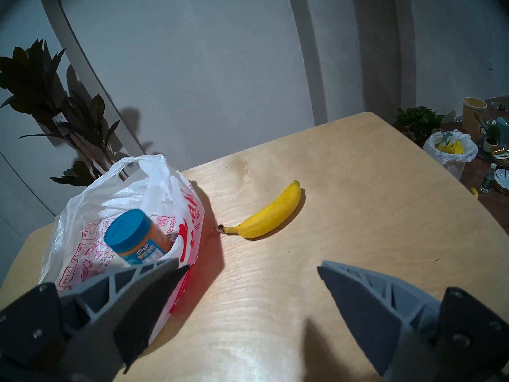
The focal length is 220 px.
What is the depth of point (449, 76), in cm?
127.7
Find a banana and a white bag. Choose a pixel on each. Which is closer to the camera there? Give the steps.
Banana: pixel (275, 214), depth ≈ 32.4 cm
White bag: pixel (454, 161), depth ≈ 93.2 cm
Depths: 32.4 < 93.2
Closer: banana
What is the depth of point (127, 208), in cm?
48.4
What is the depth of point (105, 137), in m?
1.314
